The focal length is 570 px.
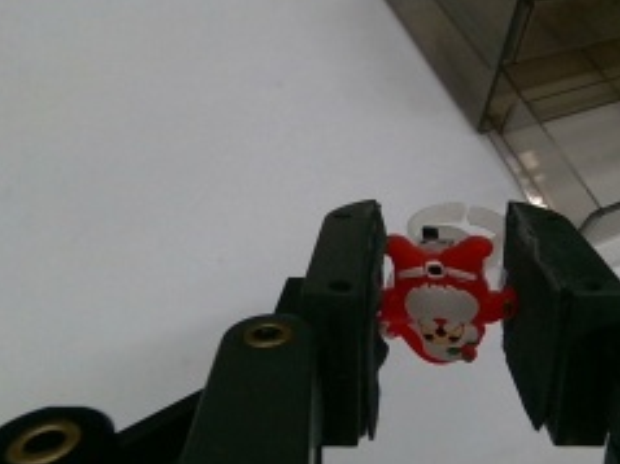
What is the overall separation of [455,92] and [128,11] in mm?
172

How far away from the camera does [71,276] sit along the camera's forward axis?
22.3 centimetres

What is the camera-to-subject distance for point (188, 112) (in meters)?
0.268

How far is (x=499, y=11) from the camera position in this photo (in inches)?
8.27

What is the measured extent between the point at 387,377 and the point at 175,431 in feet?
0.433

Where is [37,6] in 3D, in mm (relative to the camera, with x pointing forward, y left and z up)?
(311, 134, 113)

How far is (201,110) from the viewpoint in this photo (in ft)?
0.881

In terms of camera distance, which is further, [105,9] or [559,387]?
[105,9]

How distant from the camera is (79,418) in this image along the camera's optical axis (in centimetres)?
6.7

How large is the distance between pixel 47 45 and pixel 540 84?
0.776 feet

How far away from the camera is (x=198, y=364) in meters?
0.202

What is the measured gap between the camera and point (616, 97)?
0.861ft

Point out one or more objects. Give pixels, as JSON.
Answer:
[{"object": "red plastic Santa ring", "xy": [439, 296]}]

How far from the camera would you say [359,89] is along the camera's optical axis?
27.4 centimetres

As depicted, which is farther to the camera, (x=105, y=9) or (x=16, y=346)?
(x=105, y=9)

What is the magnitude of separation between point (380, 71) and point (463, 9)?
0.187ft

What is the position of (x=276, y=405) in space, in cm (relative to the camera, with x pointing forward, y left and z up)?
(6.2, 0.3, -1.9)
